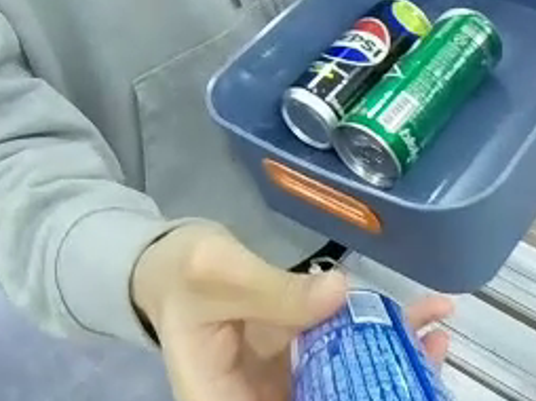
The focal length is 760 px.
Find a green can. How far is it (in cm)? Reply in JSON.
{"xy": [383, 138], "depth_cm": 44.0}
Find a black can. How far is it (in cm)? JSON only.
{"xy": [355, 64], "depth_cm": 47.6}
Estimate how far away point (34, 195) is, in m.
0.41
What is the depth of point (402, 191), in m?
0.47
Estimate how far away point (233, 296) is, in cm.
32.0
